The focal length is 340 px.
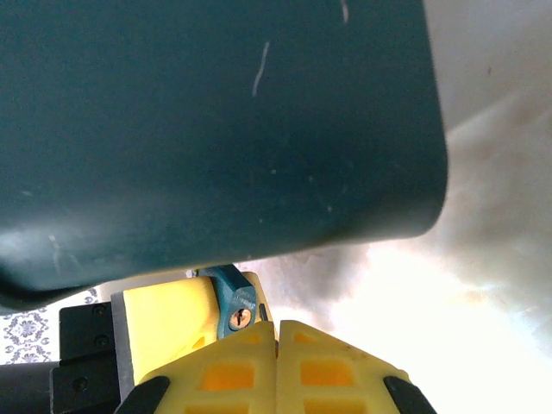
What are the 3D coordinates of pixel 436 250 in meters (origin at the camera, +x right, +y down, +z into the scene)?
(0.054, 0.013, 0.113)

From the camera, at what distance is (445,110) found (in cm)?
10.2

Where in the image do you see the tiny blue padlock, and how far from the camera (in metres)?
(230, 296), 0.110 metres

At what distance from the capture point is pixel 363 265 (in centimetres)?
15.5

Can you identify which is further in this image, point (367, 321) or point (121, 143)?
point (367, 321)

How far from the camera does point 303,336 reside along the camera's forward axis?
8.0 cm

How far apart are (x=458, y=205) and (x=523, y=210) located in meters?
0.019

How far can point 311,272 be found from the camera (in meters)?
0.209

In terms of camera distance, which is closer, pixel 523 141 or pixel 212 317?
pixel 523 141

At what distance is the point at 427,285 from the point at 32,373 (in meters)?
0.222

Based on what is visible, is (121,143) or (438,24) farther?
(438,24)

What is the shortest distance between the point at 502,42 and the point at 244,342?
9.7 cm

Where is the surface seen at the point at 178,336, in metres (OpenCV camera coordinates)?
(-0.031, 0.041, 0.109)

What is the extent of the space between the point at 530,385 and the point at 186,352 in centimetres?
9.8

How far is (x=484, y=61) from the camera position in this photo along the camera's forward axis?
3.49 inches

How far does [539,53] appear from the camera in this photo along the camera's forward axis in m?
0.077

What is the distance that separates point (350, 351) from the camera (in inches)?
2.88

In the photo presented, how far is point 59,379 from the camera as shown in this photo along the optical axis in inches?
5.74
